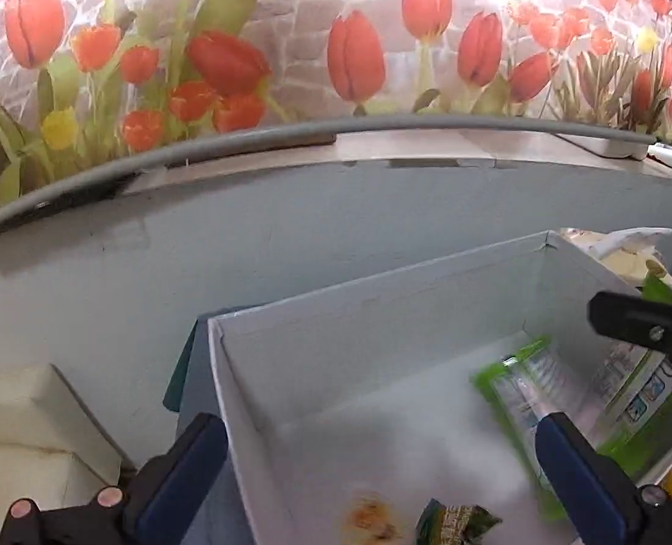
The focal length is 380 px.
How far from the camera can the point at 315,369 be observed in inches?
10.51

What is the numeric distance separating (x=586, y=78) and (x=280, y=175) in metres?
0.431

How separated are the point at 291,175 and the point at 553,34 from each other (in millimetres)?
375

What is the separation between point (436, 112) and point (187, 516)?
42.8 cm

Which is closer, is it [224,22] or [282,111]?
[224,22]

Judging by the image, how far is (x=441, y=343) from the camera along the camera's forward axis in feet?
1.006

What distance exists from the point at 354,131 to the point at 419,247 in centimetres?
18.4

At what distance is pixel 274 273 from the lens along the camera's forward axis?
0.490 m

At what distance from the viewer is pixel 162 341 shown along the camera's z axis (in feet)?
1.738

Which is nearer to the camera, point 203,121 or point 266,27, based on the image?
point 266,27

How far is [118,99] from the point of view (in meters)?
0.314

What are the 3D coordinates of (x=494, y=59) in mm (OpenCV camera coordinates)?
(173, -254, 358)

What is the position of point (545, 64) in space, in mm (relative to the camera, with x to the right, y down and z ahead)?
(249, -271, 365)

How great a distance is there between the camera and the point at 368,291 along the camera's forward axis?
0.811 ft

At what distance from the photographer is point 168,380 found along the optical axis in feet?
1.887

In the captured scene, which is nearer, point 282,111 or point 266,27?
point 266,27

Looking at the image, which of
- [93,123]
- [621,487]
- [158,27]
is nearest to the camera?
[621,487]

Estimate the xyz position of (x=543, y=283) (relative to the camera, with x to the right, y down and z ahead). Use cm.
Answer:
(19.0, 0.8, 30.9)

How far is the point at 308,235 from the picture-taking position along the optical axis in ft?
1.529

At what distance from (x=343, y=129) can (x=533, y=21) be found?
10.69 inches

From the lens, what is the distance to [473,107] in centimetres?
39.4

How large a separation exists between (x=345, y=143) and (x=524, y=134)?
32.6 cm

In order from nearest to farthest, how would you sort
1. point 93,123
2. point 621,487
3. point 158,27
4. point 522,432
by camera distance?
point 621,487 < point 522,432 < point 158,27 < point 93,123
